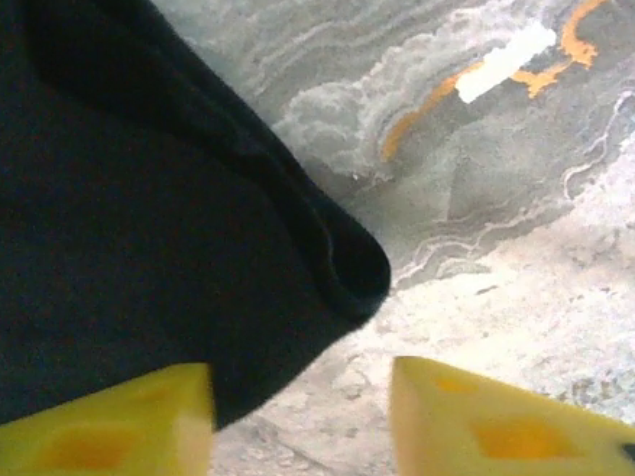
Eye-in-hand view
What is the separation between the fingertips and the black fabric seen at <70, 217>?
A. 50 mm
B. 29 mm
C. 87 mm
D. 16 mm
A. 50 mm
